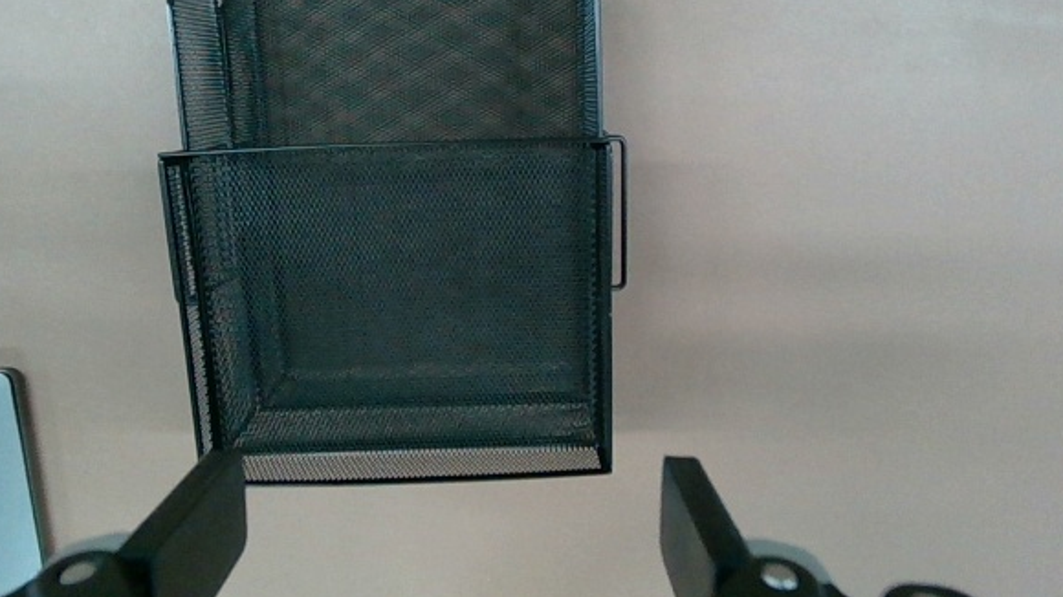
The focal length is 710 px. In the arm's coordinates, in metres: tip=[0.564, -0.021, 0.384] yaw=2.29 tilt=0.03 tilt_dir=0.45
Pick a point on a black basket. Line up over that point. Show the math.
Black basket: pixel (394, 206)
Where the gripper would land: (491, 221)
Offset right in the image ≈ -0.073 m
Offset up in the image ≈ 0.012 m
Image right, in the arm's axes = (cos(yaw), sin(yaw)) = (cos(2.29), sin(2.29)) = (-0.659, 0.752)
Image up, in the arm's axes = (-sin(yaw), cos(yaw)) = (-0.752, -0.659)
Move = offset right × image right + offset up × image up = -0.073 × (-0.659, 0.752) + 0.012 × (-0.752, -0.659) = (0.039, -0.063) m
New position = tip + move = (0.564, -0.021) + (0.039, -0.063) = (0.603, -0.084) m
Distance to move = √(0.039² + (-0.063)²) = 0.074 m
Lined up before moving (within 0.02 m)? 0.074 ≥ 0.02, so no
